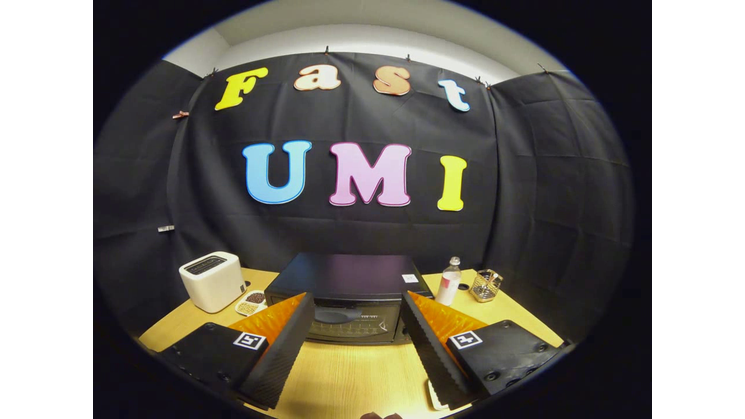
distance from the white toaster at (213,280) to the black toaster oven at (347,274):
370 millimeters
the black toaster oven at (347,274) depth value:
394 millimeters
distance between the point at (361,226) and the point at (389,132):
505 millimeters
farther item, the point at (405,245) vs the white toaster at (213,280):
the point at (405,245)
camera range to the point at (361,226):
812 millimeters
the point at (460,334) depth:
64 millimeters
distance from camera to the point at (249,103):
650 millimeters
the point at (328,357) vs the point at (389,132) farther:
the point at (389,132)
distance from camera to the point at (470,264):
962 millimeters
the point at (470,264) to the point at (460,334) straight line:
1082 millimeters
